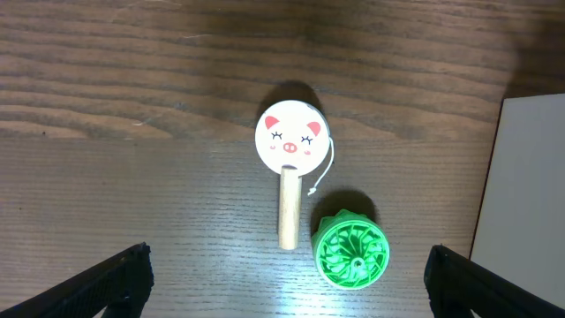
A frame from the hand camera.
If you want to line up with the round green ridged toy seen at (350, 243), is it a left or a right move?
Right

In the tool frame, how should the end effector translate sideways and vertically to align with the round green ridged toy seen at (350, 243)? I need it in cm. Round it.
Right: 4 cm, then down: 6 cm

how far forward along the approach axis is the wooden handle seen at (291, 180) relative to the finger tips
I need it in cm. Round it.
9 cm

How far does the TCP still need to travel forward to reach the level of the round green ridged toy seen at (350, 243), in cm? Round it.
8 cm

